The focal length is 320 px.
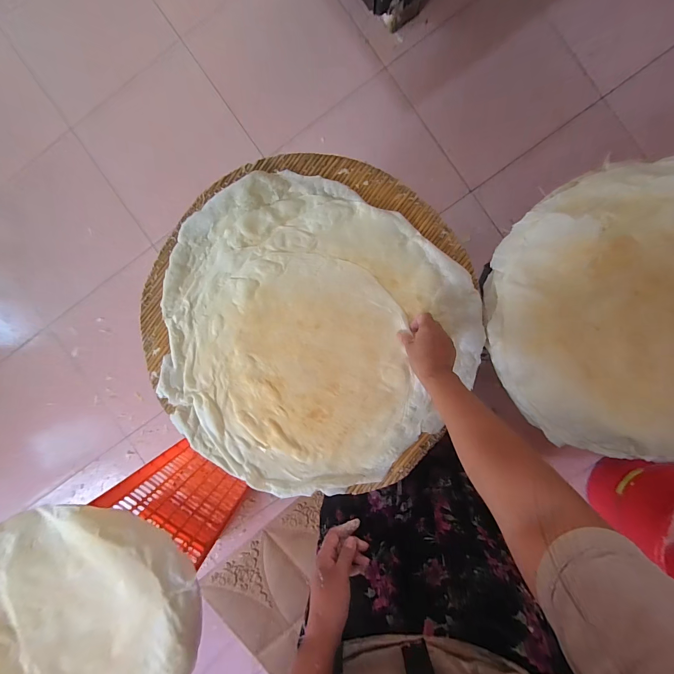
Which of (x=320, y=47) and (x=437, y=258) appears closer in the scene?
(x=437, y=258)

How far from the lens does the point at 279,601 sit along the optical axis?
1.147 meters

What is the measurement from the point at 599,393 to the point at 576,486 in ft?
2.540

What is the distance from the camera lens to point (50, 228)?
4.181ft

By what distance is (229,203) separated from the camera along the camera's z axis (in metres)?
0.600

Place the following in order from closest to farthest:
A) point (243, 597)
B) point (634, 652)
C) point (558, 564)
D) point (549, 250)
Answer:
point (634, 652) < point (558, 564) < point (549, 250) < point (243, 597)

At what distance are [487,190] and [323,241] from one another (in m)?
0.760

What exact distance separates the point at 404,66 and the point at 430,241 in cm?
81.0

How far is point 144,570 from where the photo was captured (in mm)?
593

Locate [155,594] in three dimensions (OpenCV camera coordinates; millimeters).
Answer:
(-337, 478, 595)

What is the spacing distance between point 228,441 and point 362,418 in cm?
26.6

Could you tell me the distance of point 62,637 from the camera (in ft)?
2.006

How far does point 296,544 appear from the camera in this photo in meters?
1.130

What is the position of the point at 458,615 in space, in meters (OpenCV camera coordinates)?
(0.173, 0.398, 0.459)

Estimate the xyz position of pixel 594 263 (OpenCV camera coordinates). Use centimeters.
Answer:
(43.9, -12.5, 54.7)

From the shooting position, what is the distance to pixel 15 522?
23.49 inches

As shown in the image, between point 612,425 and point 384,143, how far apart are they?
3.330ft

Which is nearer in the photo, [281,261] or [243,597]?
[281,261]

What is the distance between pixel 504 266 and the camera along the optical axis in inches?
22.88

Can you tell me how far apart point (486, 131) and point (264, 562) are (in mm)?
1657

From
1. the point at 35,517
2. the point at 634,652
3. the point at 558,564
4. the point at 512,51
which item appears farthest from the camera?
the point at 512,51

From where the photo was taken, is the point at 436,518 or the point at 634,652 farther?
the point at 436,518

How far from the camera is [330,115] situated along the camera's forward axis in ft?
3.519
